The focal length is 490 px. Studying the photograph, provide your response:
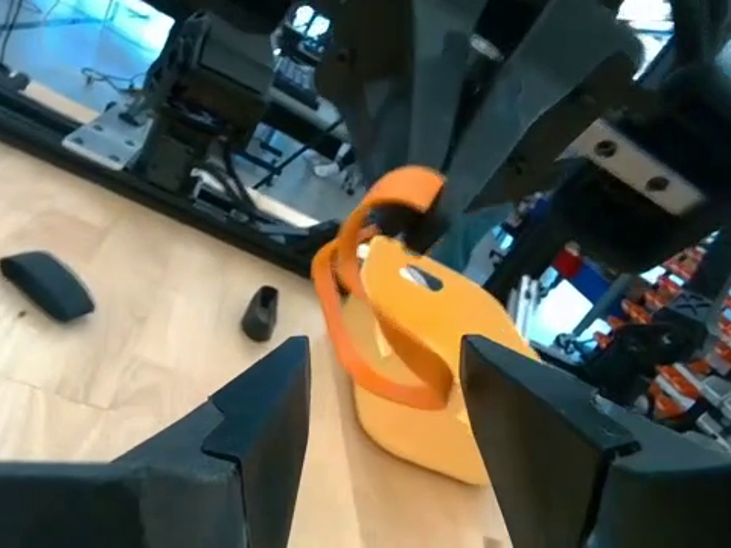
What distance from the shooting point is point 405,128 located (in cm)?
9.9

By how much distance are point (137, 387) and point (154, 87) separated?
0.260 m

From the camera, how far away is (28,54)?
286.3 centimetres

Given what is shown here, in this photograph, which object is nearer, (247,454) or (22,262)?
(247,454)

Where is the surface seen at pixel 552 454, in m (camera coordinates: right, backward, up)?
(0.026, -0.070, -0.025)

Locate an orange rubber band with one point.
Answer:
[372, 297]

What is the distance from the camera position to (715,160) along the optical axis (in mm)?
149

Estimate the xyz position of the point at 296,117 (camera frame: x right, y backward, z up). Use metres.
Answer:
(-0.135, -0.953, 0.302)

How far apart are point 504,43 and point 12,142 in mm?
405

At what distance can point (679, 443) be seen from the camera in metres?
0.063

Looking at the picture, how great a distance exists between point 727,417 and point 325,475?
10.670 ft

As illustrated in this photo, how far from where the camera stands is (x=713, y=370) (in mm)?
2931

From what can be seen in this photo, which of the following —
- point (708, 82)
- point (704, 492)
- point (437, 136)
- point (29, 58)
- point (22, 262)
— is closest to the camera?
point (704, 492)

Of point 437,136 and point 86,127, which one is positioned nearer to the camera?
point 437,136

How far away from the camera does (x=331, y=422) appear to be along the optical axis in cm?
32.2

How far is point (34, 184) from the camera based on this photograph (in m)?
0.355

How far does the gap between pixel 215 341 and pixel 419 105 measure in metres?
0.264

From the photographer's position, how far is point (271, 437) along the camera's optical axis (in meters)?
0.071
